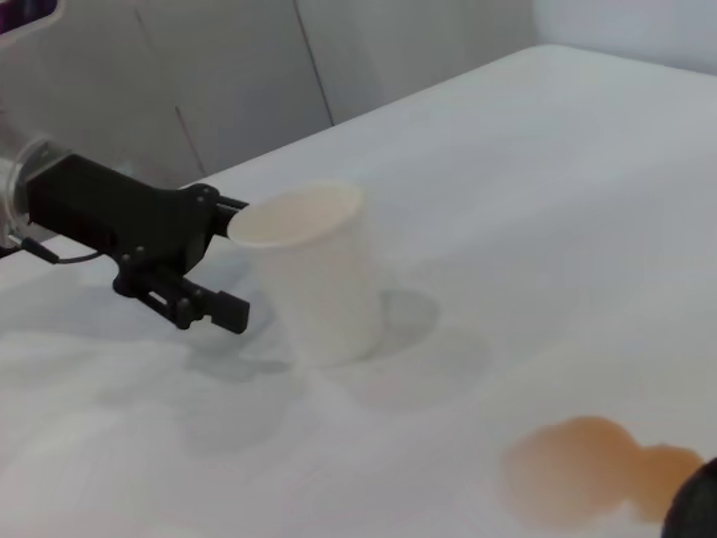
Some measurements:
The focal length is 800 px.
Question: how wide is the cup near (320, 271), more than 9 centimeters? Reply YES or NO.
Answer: NO

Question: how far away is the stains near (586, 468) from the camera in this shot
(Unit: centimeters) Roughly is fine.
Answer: 33 centimeters from the camera.

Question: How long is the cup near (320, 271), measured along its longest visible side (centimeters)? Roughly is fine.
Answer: around 10 centimeters

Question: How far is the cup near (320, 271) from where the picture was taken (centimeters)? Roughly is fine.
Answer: Close to 40 centimeters.

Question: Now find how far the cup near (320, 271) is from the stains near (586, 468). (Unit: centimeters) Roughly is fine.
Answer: 16 centimeters or so.

